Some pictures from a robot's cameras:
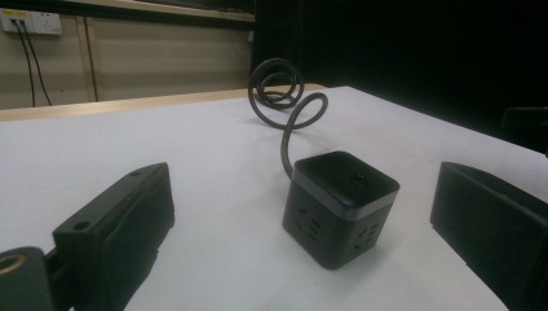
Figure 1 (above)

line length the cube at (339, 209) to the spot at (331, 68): 1.04m
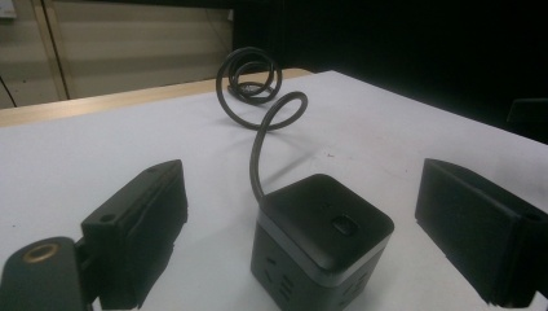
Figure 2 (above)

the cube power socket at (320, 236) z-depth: 0.14m
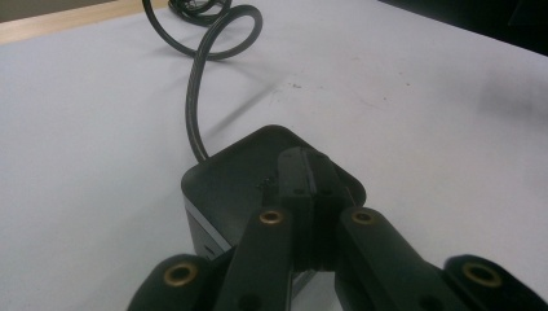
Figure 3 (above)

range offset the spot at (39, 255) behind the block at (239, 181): 0.03m
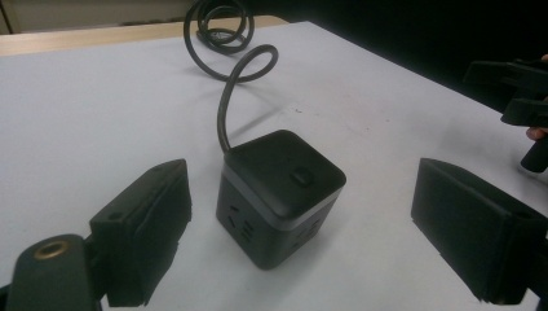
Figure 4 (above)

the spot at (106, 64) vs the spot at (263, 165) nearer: the spot at (263, 165)
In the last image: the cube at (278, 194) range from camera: 0.15m
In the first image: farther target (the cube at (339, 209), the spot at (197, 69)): the spot at (197, 69)
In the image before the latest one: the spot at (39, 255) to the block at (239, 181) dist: 0.11m
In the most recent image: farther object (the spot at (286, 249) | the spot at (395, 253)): the spot at (395, 253)
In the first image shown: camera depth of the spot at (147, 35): 1.36m
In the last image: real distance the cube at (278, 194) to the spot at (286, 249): 0.04m
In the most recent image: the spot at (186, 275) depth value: 0.16m
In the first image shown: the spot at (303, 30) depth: 1.27m
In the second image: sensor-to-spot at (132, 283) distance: 0.06m
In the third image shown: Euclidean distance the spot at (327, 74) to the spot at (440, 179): 0.15m
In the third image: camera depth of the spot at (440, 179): 0.21m
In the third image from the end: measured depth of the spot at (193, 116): 0.36m
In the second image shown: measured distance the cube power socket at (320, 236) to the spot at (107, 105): 0.38m
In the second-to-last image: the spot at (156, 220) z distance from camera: 0.16m
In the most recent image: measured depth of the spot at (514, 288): 0.07m
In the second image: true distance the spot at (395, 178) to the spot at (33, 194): 0.32m
